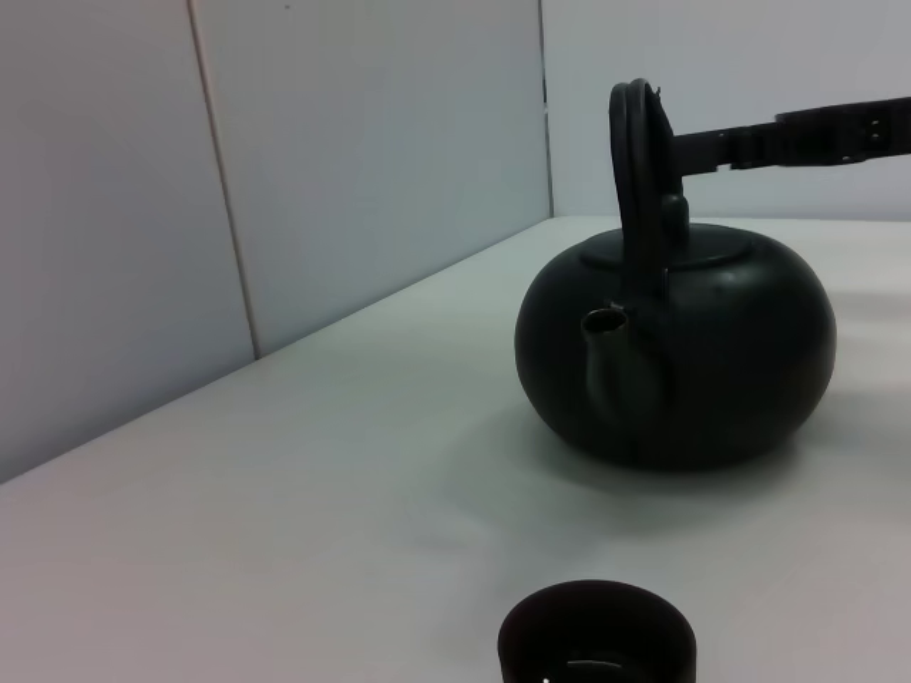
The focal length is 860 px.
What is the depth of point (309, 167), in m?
0.574
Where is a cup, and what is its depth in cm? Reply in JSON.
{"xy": [597, 646], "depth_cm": 23.6}
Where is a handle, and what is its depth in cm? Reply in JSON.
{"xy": [636, 172], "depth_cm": 32.9}
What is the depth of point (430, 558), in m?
0.321
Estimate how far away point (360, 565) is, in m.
0.322
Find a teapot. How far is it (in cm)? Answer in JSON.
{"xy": [683, 357], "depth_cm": 32.6}
